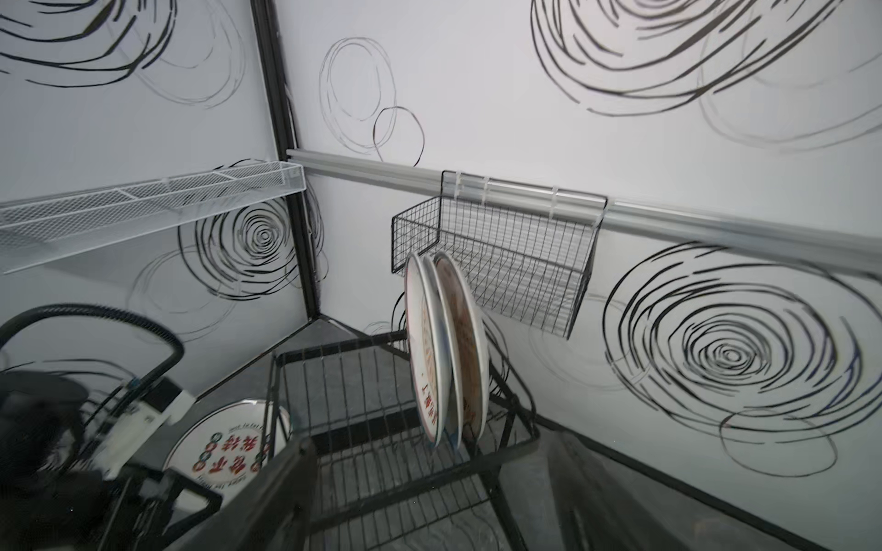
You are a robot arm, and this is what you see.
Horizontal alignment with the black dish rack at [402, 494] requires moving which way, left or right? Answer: left
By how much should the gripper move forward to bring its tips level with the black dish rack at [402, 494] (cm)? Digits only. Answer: 10.0
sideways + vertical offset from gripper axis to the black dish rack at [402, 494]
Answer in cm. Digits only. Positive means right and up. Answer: [-2.3, -19.9]
